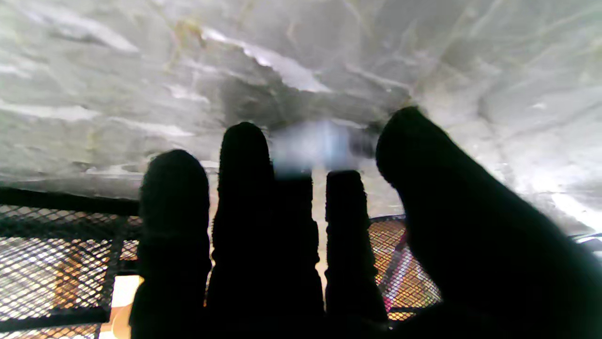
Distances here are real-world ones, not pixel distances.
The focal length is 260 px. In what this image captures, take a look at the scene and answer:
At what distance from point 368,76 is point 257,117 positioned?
0.04 meters

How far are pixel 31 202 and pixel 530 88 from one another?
0.23 metres

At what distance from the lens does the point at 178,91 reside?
0.07 metres

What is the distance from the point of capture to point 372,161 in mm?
131

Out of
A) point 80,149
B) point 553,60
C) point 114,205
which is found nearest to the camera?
point 553,60

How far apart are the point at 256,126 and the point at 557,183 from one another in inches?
9.28

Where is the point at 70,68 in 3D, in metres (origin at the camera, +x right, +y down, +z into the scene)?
(-0.055, -0.026, 0.063)

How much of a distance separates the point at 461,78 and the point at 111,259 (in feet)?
0.74

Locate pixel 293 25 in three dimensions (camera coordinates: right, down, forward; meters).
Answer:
(0.000, -0.032, 0.057)

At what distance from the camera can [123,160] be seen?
0.361 feet

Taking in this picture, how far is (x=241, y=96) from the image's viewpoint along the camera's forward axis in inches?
3.04

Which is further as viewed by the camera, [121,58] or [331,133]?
[331,133]

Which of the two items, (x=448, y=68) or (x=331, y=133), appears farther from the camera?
(x=331, y=133)

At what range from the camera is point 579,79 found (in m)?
0.08

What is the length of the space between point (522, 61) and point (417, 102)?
0.03 meters

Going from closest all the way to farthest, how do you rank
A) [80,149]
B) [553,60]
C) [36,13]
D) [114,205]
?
1. [36,13]
2. [553,60]
3. [80,149]
4. [114,205]

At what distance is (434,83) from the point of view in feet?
0.25

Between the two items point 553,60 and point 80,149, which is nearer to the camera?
point 553,60

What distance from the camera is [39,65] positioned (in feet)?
0.20

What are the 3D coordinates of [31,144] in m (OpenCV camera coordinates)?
(-0.098, -0.010, 0.093)

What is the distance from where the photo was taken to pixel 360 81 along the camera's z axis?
0.07 m

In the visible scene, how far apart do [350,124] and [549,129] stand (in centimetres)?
9.0

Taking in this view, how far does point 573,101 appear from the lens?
9.1 centimetres
